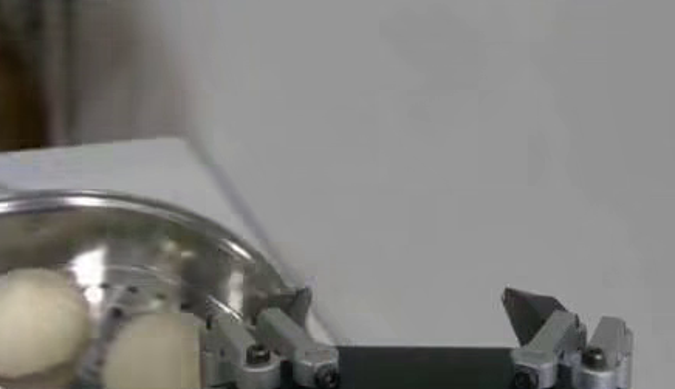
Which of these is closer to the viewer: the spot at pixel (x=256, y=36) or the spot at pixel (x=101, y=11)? The spot at pixel (x=256, y=36)
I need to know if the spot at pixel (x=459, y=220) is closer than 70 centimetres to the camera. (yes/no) Yes
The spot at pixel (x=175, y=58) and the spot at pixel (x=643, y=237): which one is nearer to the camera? The spot at pixel (x=643, y=237)
